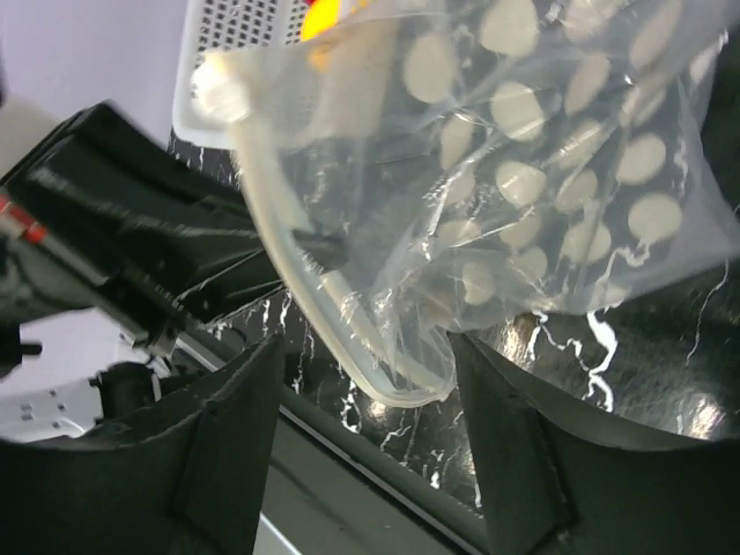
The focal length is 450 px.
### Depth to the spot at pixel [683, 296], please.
28.0 cm

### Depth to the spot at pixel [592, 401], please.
31.2 cm

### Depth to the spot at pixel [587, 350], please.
31.6 cm

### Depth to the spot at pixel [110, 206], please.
17.8 cm

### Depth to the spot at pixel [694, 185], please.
27.9 cm

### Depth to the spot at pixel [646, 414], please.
29.1 cm

